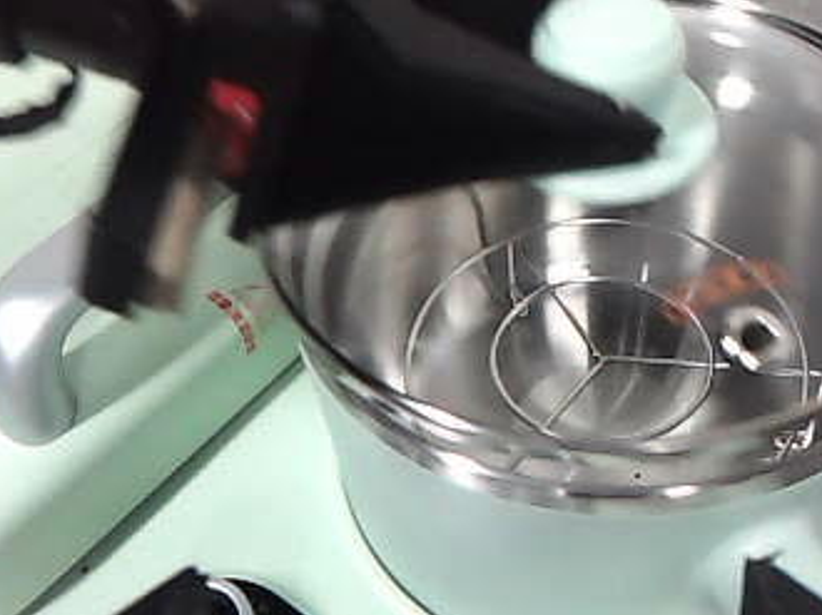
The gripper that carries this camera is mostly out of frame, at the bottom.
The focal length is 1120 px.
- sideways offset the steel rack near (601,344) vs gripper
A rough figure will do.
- right 0.04 metres
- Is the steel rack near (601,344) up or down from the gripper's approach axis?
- down
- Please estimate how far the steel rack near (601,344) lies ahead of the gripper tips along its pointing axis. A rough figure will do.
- 0.19 metres
